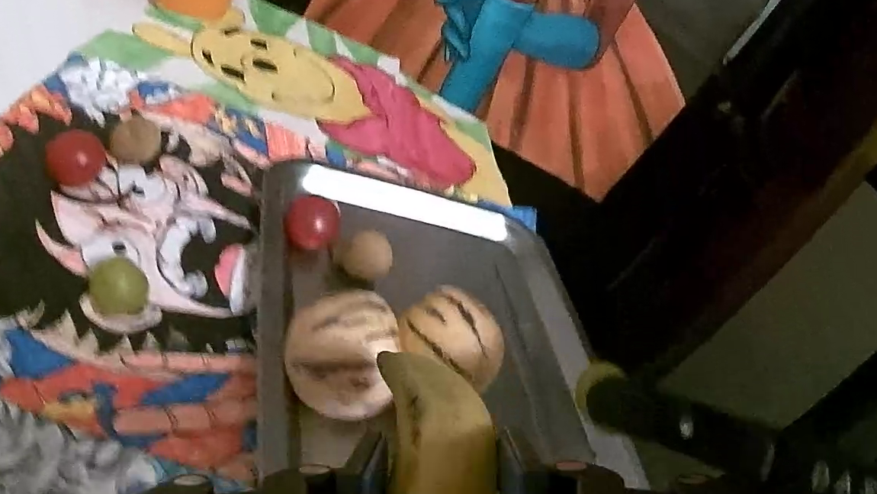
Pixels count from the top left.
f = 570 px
Suppose a depth-based mist overlay is applied to the picture. Which of the red cherry tomato at column 310, row 224 or the orange skirt would be hidden more by the mist?
A: the orange skirt
B: the red cherry tomato
A

Suppose the image is cut in two down the middle and only the right piece is saved. Is the orange skirt in the saved piece?
A: no
B: yes
B

After flipping this image so left swaps with right, is the orange skirt on the left or right?
A: right
B: left
B

A horizontal line sweeps up the photo from the bottom edge. Which of the red cherry tomato at column 310, row 224 or the orange skirt does it touch first?
A: the orange skirt
B: the red cherry tomato
B

If you moved straight from the lens to each object at the same pace, which trip, to the red cherry tomato at column 310, row 224 or the orange skirt, would be slower?
A: the red cherry tomato
B: the orange skirt
B

